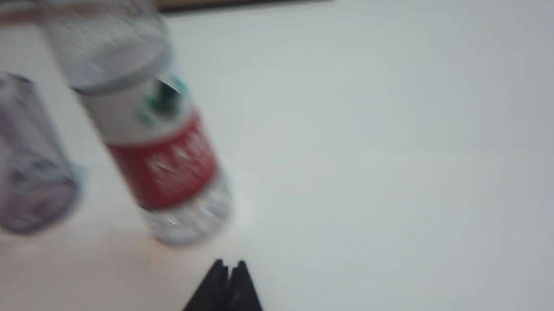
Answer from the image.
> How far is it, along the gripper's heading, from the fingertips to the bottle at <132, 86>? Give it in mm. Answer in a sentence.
Only counting the approach direction, the bottle at <132, 86> is forward of the fingertip plane by 149 mm.
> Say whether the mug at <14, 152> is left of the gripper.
Yes
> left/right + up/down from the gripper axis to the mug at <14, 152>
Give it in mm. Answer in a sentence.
In gripper coordinates, pointing the fingers straight at the mug at <14, 152> calls for a shift of 189 mm to the left and 120 mm down.
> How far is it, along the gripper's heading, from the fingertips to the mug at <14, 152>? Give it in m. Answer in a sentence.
To be level with the mug at <14, 152>, the gripper must still advance 0.20 m.
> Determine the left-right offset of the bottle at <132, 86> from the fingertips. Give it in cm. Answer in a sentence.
For the fingers to line up with the bottle at <132, 86>, the hand should shift 7 cm to the left.
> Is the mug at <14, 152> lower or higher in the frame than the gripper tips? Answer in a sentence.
In the frame, the mug at <14, 152> appears higher than the gripper tips.
